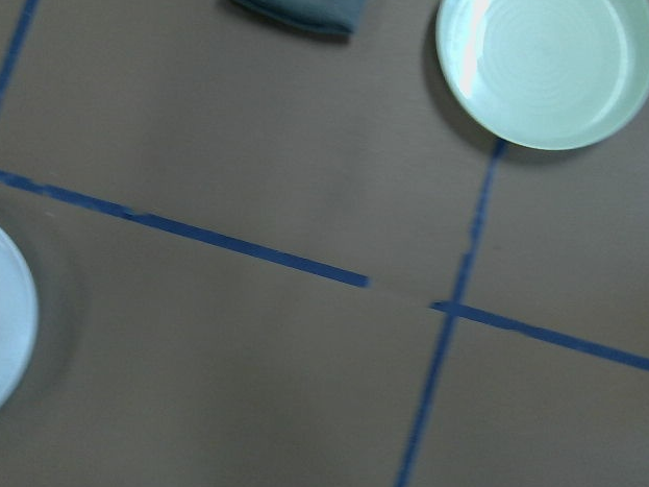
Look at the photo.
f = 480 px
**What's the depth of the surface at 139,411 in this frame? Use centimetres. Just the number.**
37

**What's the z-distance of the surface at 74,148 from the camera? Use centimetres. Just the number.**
38

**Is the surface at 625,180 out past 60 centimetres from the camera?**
no

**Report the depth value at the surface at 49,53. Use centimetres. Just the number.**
38

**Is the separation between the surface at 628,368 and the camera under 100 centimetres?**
yes

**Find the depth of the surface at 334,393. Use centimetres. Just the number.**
38

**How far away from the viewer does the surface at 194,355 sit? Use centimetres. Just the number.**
37

